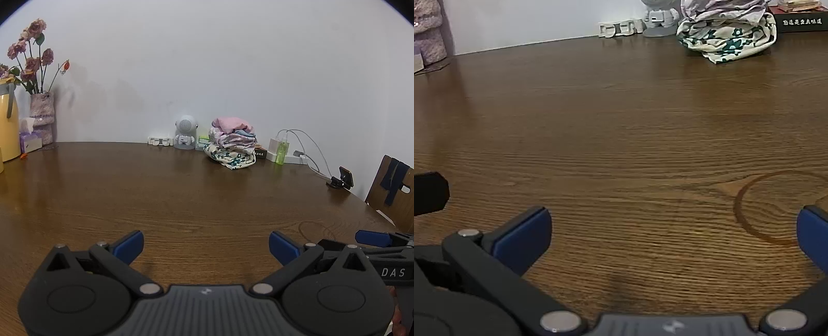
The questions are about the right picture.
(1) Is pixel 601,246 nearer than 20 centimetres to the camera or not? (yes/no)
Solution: no
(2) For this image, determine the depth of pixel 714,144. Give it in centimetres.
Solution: ~33.1 centimetres
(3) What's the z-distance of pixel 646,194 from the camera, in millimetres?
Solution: ~288 millimetres
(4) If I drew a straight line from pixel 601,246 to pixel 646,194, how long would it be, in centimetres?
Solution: ~6.0 centimetres
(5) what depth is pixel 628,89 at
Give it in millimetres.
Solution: ~497 millimetres
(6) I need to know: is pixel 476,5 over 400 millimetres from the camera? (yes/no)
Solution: yes
